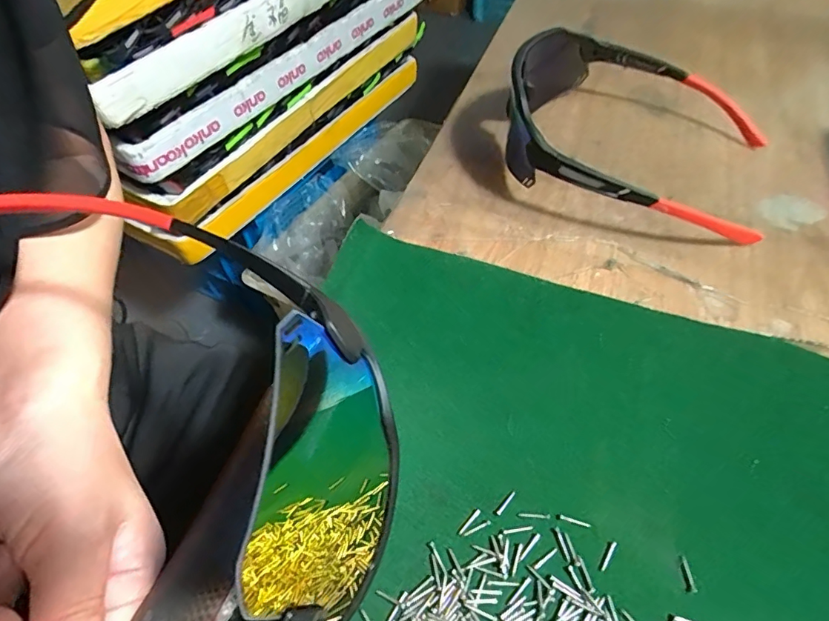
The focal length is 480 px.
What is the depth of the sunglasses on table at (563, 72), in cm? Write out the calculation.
Edge pixels: (511, 74), (767, 143)
Physical size: about 17.8 cm
Size in the image = sqrt((767 - 511)^2 + (143 - 74)^2) = 265 px
Depth = focal length * physical size / size in the image = 480 * 17.8 / 265 = 32.2 cm
